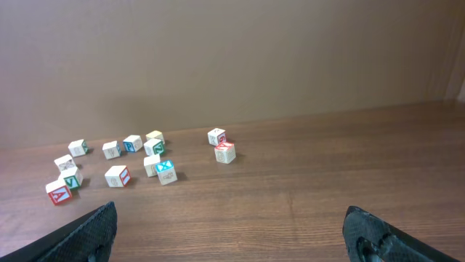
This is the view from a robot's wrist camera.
If I stand where the camera is, which way do I move my hand to go from the horse cube near 225,150 to the pale cube near 150,160, left or right?
Answer:
left
To find the pale cube near 150,160 in a copy of this photo flipped top-to-bottom, should you look on the left or right?
Answer:
left
